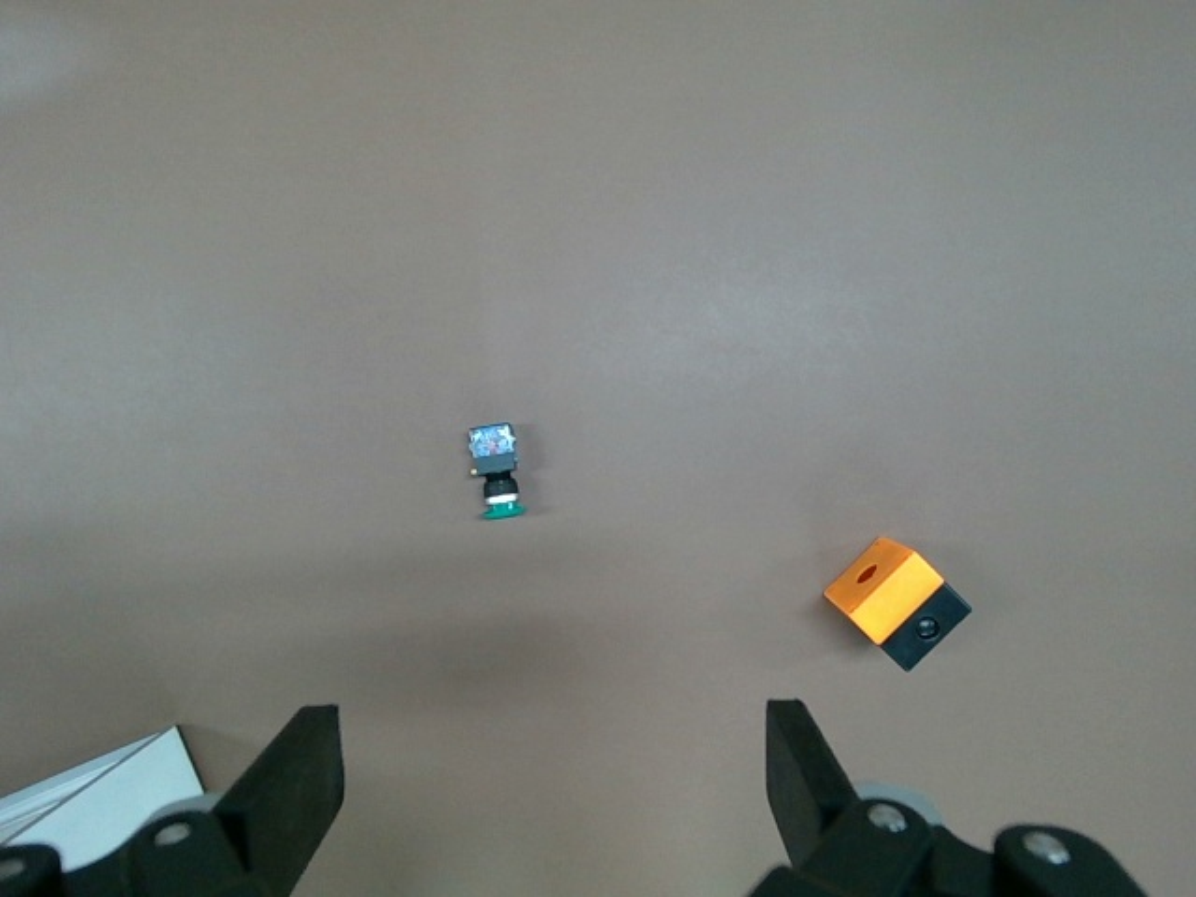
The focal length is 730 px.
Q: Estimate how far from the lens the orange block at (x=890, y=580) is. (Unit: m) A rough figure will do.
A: 0.55 m
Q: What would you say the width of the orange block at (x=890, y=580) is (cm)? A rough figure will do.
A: 7 cm
